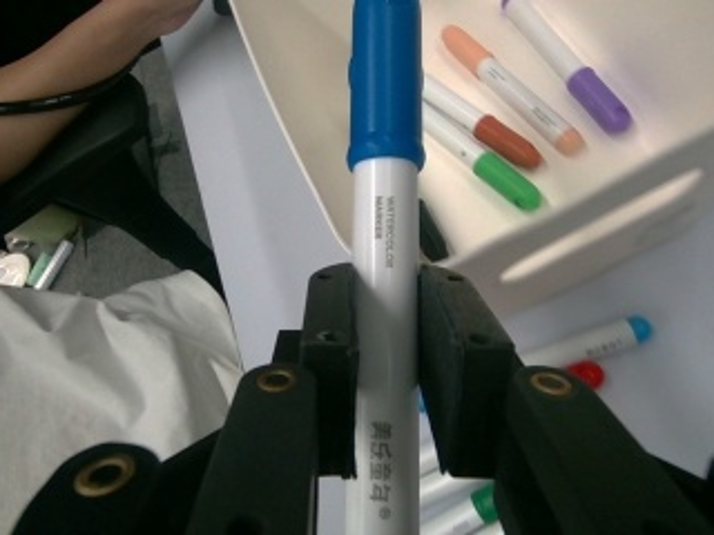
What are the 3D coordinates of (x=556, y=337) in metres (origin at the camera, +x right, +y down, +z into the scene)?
(0.115, 0.041, 0.284)

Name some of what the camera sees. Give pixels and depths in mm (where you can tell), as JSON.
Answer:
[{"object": "blue cap", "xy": [387, 90], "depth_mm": 104}, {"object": "purple-capped marker", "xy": [567, 70], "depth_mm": 310}, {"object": "white bin", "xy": [579, 239]}]

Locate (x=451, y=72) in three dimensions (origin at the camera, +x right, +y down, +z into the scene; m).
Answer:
(0.068, -0.141, 0.352)

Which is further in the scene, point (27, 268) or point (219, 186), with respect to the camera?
point (27, 268)

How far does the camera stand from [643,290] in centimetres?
27.5

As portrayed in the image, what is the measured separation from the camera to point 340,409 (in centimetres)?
7.4

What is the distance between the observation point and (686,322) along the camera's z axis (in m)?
0.264

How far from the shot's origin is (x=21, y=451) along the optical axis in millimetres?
369

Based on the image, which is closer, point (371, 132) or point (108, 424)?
point (371, 132)

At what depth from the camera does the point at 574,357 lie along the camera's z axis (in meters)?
0.269

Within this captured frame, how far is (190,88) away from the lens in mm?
463

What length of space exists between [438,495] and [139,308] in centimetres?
35.0

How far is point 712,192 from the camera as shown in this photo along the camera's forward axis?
0.722 ft

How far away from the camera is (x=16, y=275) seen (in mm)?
1467

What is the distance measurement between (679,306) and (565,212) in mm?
155

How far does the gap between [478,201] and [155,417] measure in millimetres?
315

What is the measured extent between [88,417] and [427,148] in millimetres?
351

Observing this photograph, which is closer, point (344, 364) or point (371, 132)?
point (344, 364)
